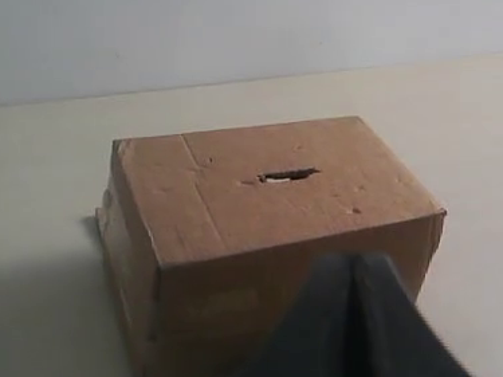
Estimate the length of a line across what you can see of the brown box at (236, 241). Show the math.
True size ≈ 22.1 cm
Edges: (109, 275), (425, 191)
Size in pixels = √((425 − 109)² + (275 − 191)²) = 327 px
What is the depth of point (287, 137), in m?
0.489
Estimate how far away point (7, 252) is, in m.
0.486
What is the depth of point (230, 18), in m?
0.737
